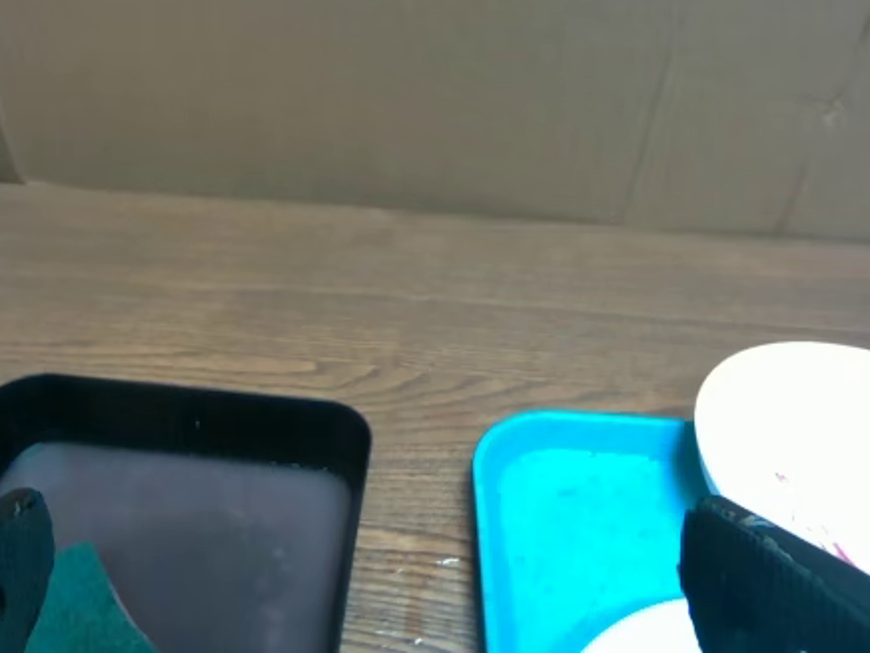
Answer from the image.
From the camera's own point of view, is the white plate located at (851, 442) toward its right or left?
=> right
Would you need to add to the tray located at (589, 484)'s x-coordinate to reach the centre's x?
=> no
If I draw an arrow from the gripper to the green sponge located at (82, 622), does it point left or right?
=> left
